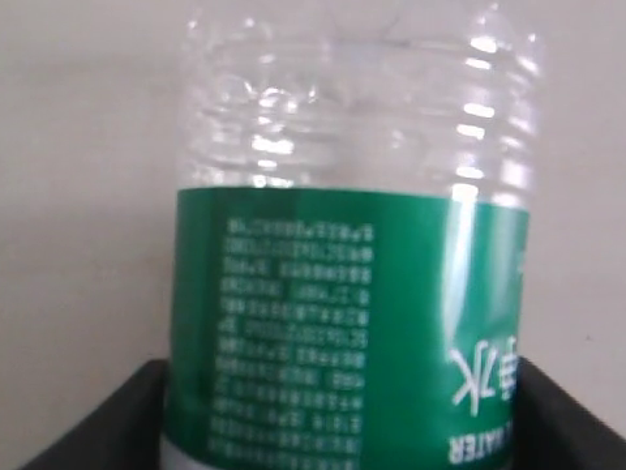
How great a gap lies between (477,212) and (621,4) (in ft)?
0.297

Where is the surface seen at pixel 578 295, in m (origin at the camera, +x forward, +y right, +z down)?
(0.147, 0.061, 0.014)

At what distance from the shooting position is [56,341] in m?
0.151

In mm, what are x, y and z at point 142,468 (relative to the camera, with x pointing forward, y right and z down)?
(97, -25, 35)

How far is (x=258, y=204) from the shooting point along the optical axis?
0.276ft

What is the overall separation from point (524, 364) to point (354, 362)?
0.148 ft

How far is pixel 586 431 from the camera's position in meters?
0.088

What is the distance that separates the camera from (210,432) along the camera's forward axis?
87 millimetres

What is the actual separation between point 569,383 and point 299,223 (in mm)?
96

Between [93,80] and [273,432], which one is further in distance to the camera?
[93,80]

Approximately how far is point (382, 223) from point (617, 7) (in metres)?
0.102

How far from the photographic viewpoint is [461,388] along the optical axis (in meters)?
0.086

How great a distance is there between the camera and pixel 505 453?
0.095m

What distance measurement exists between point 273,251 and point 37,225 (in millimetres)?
89

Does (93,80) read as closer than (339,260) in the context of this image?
No

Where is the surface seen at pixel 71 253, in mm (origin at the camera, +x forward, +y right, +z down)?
(151, -55, 4)

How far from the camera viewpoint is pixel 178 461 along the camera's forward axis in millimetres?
92

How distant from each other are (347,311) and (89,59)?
0.333 feet

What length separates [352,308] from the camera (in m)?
0.081

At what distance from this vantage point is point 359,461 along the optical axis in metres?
0.081

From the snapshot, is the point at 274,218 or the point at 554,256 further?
the point at 554,256
